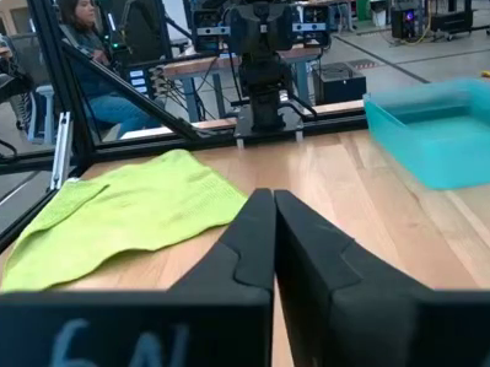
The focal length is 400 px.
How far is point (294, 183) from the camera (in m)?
0.562
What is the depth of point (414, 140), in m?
0.487
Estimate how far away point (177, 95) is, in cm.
227.9
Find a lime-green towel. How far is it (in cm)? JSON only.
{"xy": [155, 201], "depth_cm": 58.1}
